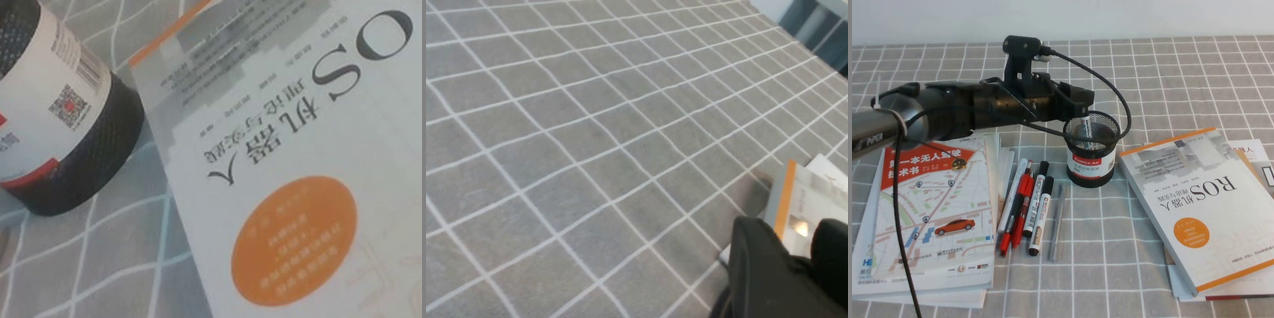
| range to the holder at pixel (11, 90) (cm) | 41 |
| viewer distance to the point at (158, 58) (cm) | 43 |
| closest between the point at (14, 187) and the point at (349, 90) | point at (349, 90) |
